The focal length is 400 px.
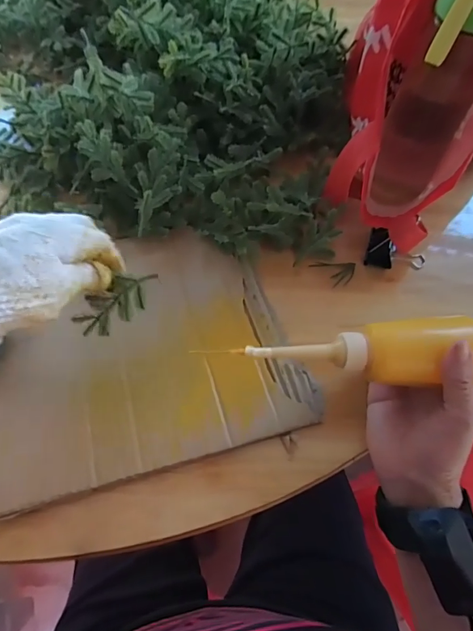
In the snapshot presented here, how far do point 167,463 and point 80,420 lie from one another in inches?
3.36

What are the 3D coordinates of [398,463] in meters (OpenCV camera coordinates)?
(0.122, 0.112, 0.302)

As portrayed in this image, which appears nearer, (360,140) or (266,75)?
(360,140)

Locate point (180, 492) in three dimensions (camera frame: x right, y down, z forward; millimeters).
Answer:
(-46, 143, 317)

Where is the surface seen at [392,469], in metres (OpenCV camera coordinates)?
(0.119, 0.117, 0.305)

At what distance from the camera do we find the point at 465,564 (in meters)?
0.244

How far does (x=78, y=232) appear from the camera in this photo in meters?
0.279

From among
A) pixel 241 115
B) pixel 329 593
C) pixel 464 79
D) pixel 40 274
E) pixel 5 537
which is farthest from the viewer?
pixel 241 115

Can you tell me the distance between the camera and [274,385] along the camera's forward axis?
35.9cm

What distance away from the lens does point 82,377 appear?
35.6cm

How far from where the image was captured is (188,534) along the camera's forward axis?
0.307 meters

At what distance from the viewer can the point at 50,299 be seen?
256 mm

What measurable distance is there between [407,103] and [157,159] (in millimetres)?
259

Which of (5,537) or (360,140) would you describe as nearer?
(5,537)

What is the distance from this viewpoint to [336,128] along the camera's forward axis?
1.746 ft

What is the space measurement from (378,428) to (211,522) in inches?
6.07

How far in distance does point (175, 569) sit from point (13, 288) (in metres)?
0.439

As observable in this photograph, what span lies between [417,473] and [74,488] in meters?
0.258

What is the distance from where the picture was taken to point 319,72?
53.7 cm

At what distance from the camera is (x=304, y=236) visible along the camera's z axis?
0.448 metres

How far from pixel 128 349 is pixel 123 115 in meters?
0.267

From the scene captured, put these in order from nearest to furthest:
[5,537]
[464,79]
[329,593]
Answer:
[5,537]
[464,79]
[329,593]

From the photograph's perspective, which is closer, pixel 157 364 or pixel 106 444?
pixel 106 444
